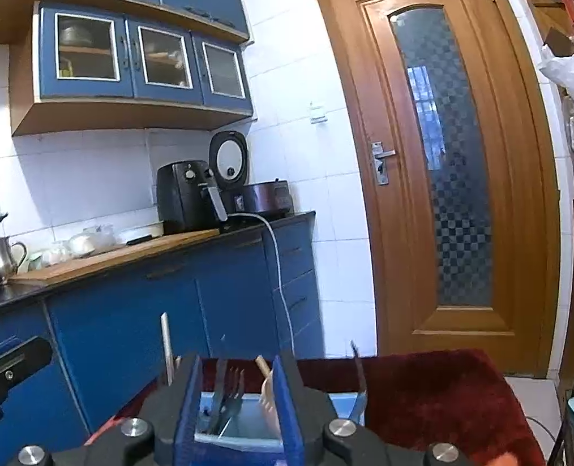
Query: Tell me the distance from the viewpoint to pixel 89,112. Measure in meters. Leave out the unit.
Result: 1.045
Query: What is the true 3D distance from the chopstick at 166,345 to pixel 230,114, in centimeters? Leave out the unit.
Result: 145.2
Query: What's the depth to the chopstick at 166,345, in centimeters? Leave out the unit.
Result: 33.9
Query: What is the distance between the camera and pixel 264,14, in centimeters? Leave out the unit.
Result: 157.8
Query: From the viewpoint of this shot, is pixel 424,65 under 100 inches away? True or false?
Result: True.
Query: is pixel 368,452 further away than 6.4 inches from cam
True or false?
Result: False.
